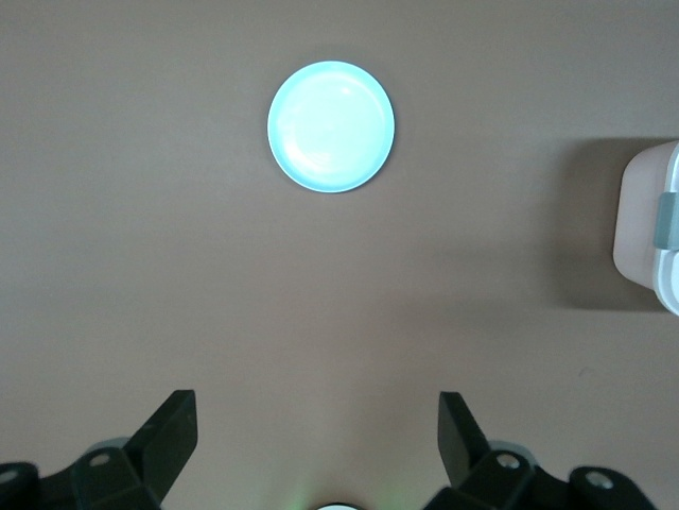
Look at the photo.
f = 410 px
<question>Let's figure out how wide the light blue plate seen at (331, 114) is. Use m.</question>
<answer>Looks like 0.186 m.</answer>
